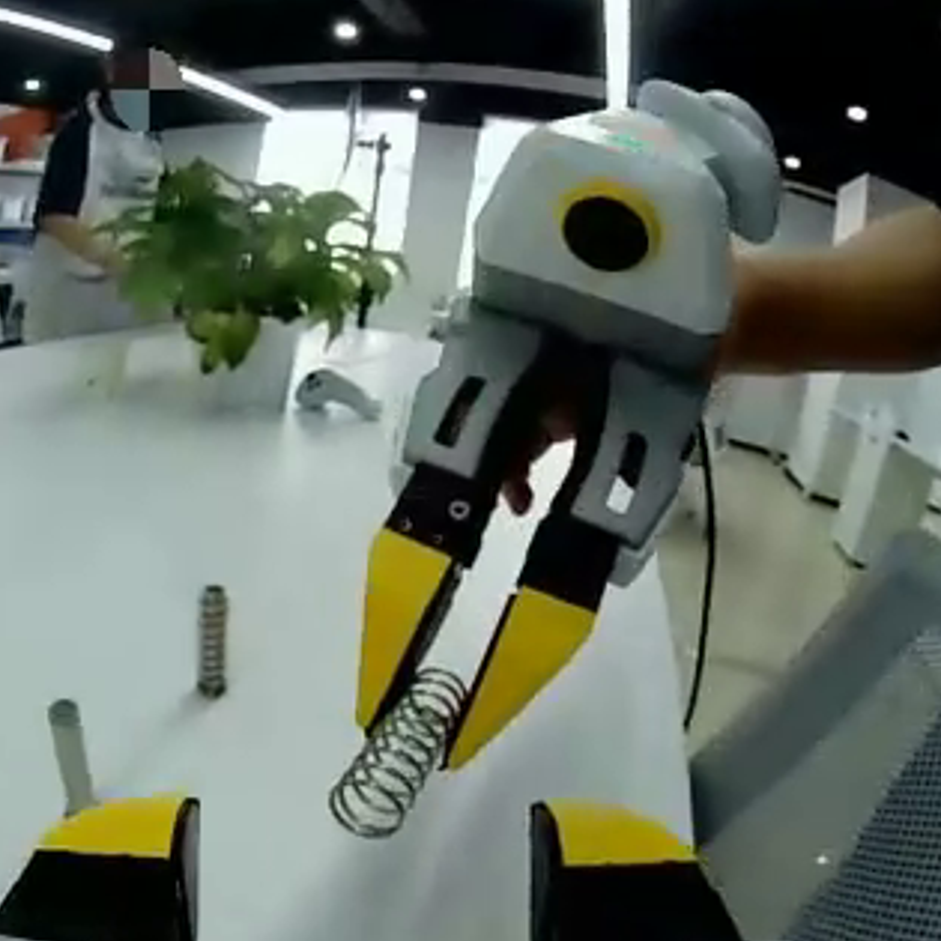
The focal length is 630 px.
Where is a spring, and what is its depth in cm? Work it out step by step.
Position in the image: (413, 754)
Opposite edges: (370, 731), (433, 773)
Apparent size = √((433 − 370)² + (773 − 731)²) = 76 px
True size ≈ 1.8 cm
Distance from the camera = focal length × true size / apparent size = 630 × 1.8 / 76 = 14.9 cm
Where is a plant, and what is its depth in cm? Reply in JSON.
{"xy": [228, 255], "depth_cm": 71.2}
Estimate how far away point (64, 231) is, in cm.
120.4
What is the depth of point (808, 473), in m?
4.21
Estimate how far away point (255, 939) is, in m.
0.17
